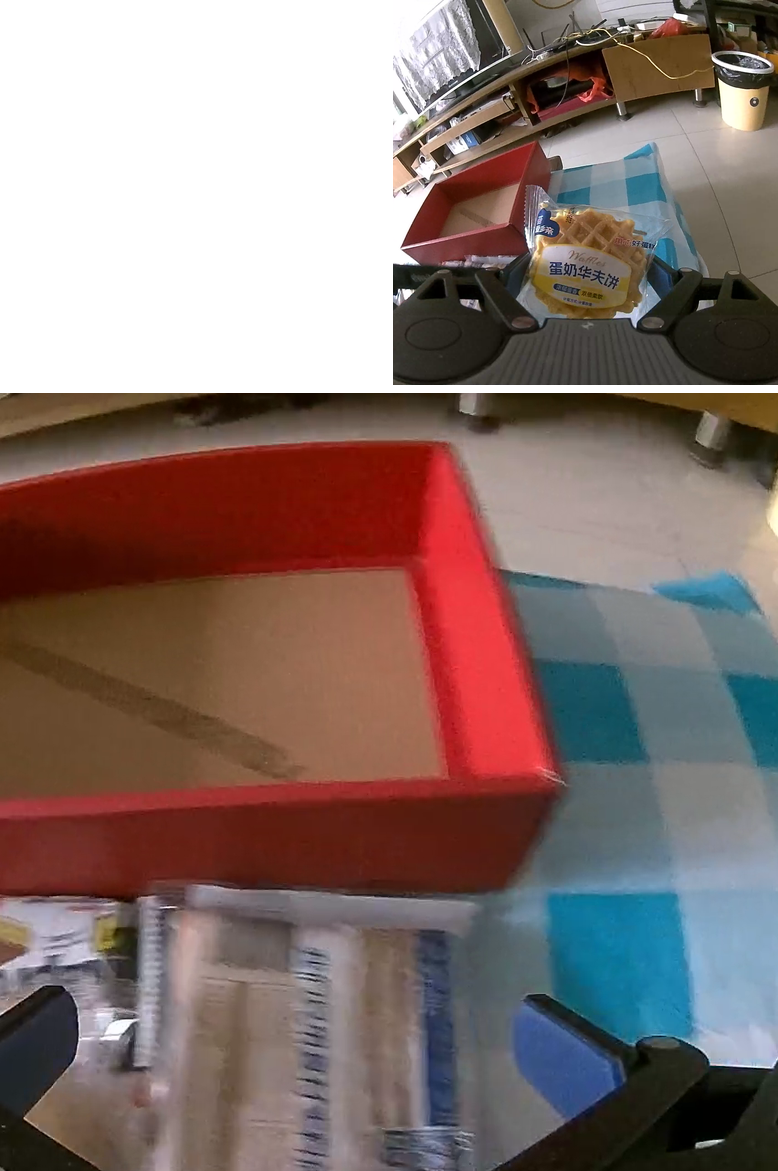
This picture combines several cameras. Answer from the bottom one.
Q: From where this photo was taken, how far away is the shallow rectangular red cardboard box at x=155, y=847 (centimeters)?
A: Roughly 19.1 cm
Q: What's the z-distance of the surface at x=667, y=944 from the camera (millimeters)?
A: Roughly 234 mm
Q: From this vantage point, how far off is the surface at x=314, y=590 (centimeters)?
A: Roughly 31.8 cm
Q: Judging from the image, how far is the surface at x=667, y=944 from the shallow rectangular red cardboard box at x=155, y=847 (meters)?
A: Roughly 0.182 m
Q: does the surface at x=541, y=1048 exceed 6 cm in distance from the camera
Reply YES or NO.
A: YES
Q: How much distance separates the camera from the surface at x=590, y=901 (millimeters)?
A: Roughly 241 mm
